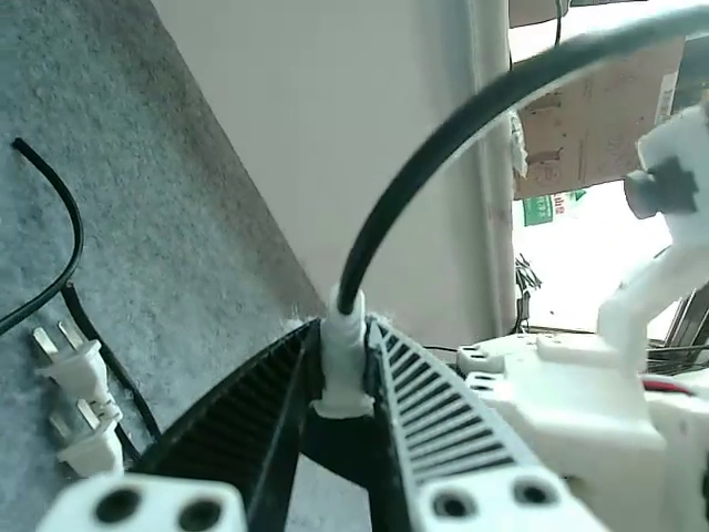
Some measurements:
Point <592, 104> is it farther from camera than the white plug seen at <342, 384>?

Yes.

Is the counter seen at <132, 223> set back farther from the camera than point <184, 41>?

No.

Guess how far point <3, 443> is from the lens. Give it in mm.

Roughly 192 millimetres.

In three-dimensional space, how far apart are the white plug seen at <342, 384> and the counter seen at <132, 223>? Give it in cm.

~24 centimetres

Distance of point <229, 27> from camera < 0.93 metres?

Yes.

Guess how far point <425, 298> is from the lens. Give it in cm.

Approximately 78 centimetres.

